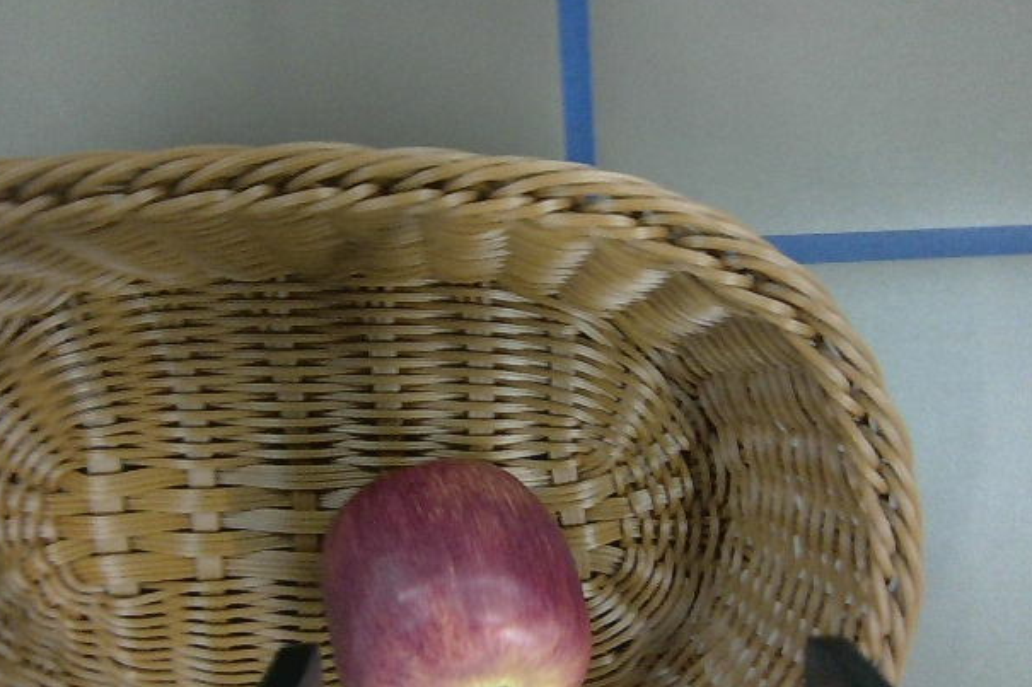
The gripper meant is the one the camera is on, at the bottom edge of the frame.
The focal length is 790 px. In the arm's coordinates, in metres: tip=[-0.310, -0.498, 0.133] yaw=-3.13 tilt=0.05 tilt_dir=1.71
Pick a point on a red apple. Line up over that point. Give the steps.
Red apple: pixel (459, 629)
Going straight down, the gripper lands at: (538, 525)
Gap right in the image ≈ -0.022 m
Gap up in the image ≈ -0.018 m
Image right, in the arm's axes = (cos(yaw), sin(yaw)) = (cos(-3.13), sin(-3.13)) = (-1.000, -0.012)
Image up, in the arm's axes = (-sin(yaw), cos(yaw)) = (0.012, -1.000)
Move = gap right · image right + gap up · image up = -0.022 · (-1.000, -0.012) + (-0.018) · (0.012, -1.000) = (0.022, 0.018) m
Goal = tip + move = (-0.310, -0.498) + (0.022, 0.018) = (-0.288, -0.480) m
Length of the move = √(0.022² + 0.018²) = 0.028 m
Lined up already (within 0.02 m)? 0.028 ≥ 0.02, so no
